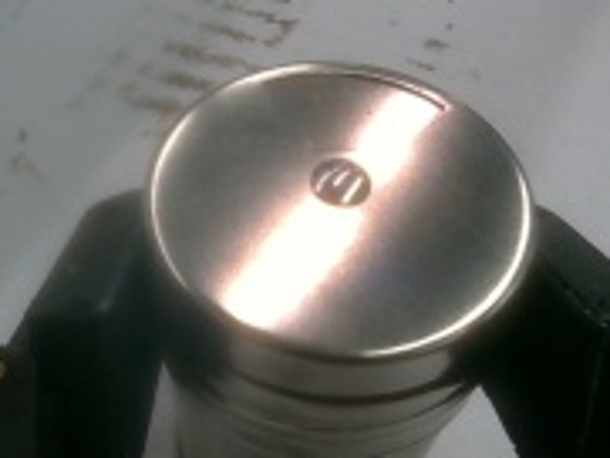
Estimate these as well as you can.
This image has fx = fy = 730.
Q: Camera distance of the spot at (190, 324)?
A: About 6.1 centimeters.
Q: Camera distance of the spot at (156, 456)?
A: About 12.6 centimeters.
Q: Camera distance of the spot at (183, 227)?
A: About 6.2 centimeters.
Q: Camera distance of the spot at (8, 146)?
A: About 17.9 centimeters.
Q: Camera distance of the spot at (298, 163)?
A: About 6.7 centimeters.
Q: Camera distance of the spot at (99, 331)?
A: About 6.8 centimeters.
